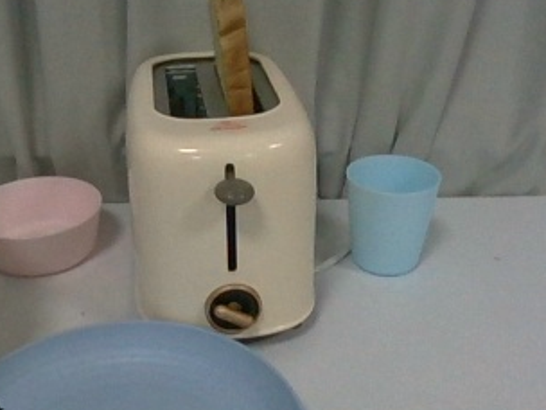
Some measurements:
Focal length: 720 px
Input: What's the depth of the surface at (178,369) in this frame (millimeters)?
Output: 482 mm
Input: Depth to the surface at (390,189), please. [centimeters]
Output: 63.8 cm
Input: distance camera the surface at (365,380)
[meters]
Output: 0.499 m
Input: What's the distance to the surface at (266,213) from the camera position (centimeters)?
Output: 47.3 cm
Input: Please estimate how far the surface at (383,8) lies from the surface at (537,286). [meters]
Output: 0.265 m
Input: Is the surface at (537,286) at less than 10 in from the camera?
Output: No
